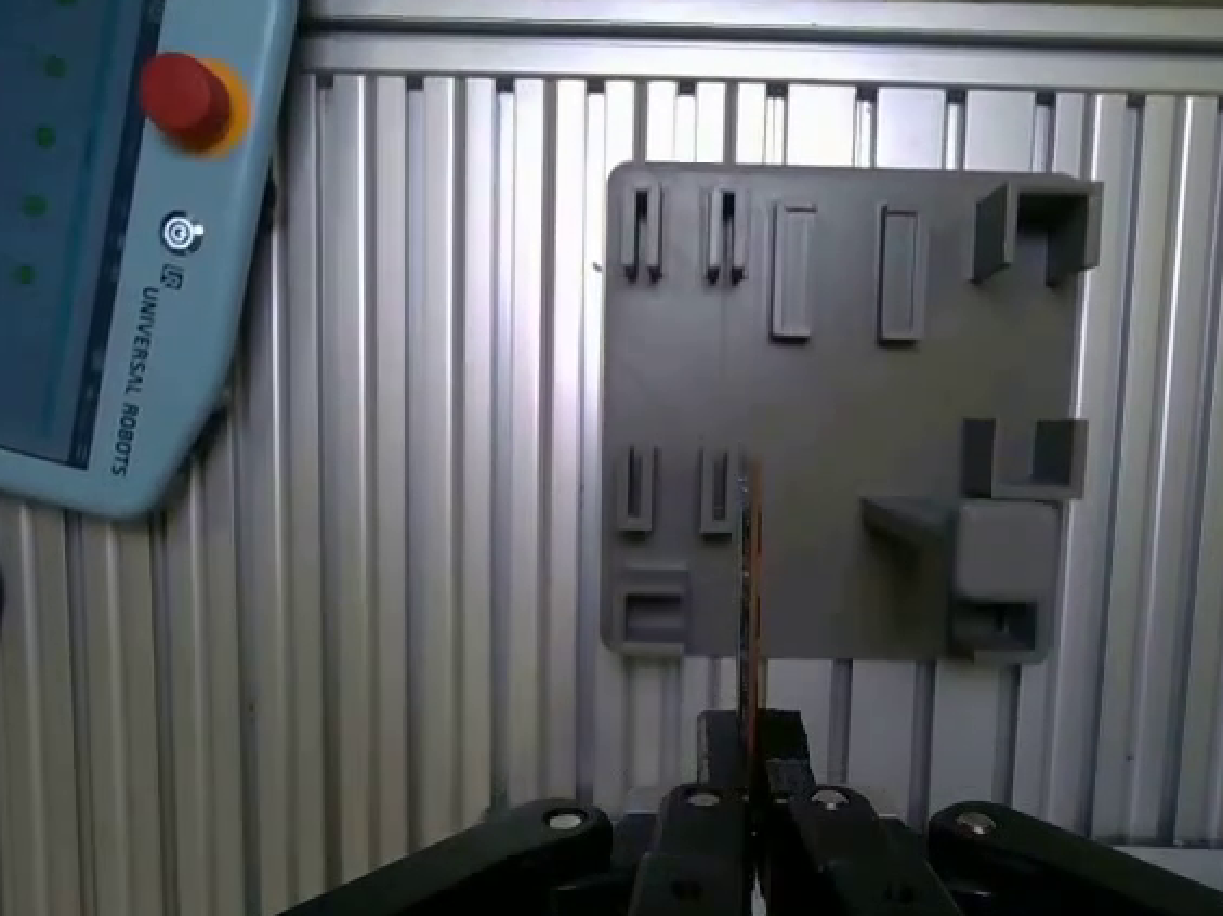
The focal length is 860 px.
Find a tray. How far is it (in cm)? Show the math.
Pixel: (853, 423)
Opposite edges: (842, 658), (855, 166)
Apparent span = √((855 - 842)² + (658 - 166)²) = 492 px
Physical span ≈ 21.7 cm
Depth = focal length × physical span / apparent span = 860 × 21.7 / 492 = 37.9 cm
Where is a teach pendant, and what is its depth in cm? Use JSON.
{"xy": [96, 230], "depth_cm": 34.7}
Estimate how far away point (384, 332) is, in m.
0.383
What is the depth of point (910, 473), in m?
0.381
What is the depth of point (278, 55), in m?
0.334
